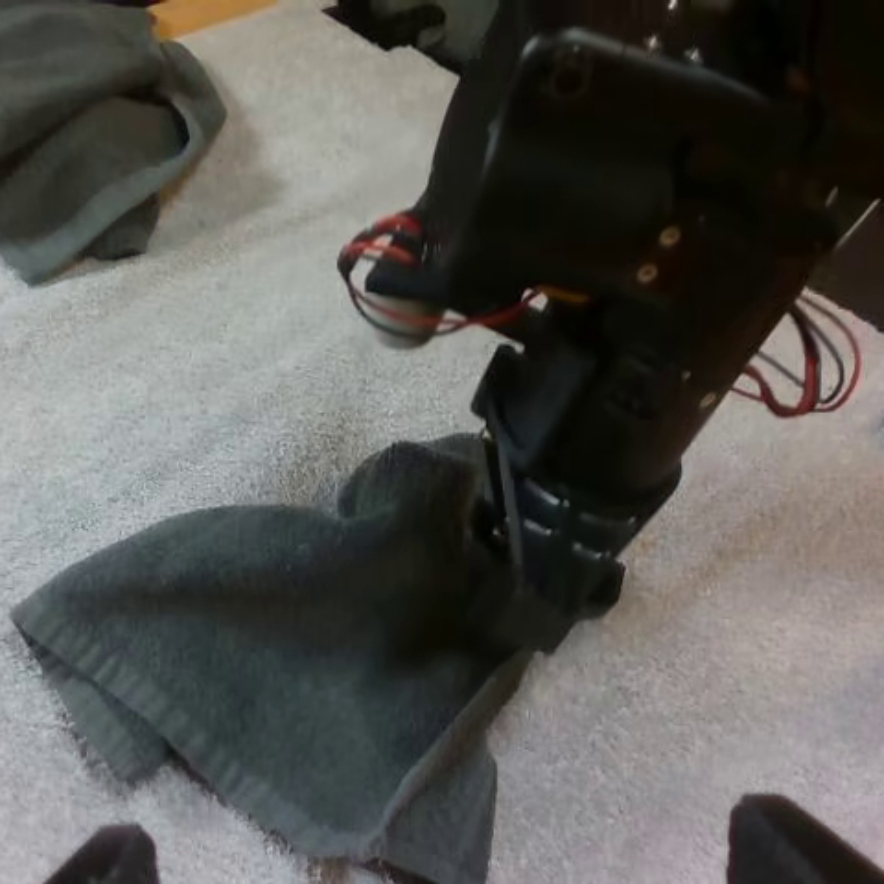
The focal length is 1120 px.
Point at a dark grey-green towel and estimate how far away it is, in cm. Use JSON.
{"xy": [282, 649], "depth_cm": 40.0}
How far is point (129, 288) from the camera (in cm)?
51.7
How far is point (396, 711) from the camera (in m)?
0.40
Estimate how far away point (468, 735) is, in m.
0.39
